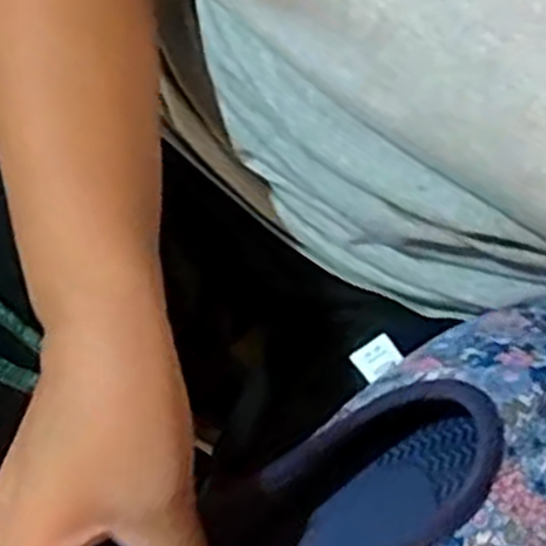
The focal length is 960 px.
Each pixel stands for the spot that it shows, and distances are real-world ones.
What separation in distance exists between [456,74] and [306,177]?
4.03 inches

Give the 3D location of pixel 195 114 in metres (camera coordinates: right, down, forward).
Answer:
(-0.037, -0.075, 0.449)

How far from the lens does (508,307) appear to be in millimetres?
421

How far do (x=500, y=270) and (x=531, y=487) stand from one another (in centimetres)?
9.4

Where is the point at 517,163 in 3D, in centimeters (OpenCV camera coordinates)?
(8.4, -3.7, 33.0)

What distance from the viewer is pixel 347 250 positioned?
429mm

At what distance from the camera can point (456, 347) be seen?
0.40 meters

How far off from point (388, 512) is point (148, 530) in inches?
4.25

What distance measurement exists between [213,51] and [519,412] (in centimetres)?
19.7

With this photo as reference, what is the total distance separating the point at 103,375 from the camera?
331 millimetres

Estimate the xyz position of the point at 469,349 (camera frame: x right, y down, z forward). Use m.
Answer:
(0.081, 0.031, 0.398)

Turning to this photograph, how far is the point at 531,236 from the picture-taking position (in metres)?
0.38

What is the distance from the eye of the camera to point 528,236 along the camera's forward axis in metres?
0.38

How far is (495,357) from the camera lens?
387 millimetres

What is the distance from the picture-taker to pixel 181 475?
32.4 cm

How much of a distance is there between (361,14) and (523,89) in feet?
0.20

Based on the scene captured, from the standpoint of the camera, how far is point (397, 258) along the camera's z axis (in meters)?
0.42
